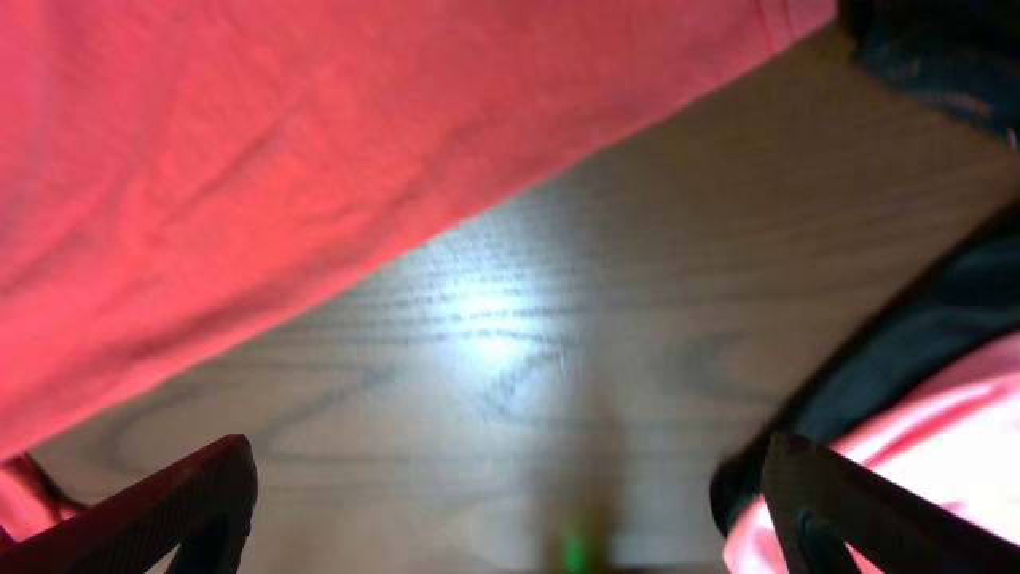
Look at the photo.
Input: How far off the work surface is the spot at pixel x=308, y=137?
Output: It's 0 millimeters up.
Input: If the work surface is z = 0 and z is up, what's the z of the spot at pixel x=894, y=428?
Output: Its height is 16 millimeters.
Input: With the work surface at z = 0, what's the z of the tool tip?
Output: I'd estimate 132 millimeters.
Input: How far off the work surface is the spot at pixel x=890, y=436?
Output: It's 16 millimeters up.
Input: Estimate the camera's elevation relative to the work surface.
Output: The camera is at 198 millimeters.
